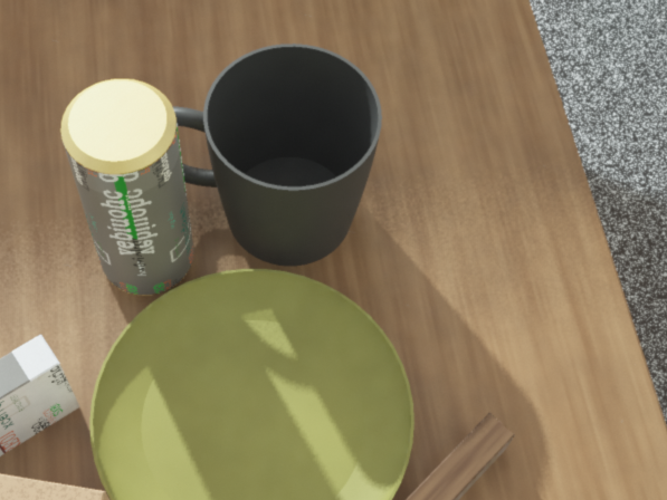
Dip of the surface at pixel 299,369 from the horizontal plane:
0 degrees
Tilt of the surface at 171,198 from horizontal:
90 degrees
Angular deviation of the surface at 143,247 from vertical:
0 degrees
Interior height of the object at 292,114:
93 millimeters
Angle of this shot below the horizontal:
61 degrees
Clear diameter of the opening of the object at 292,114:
87 millimeters
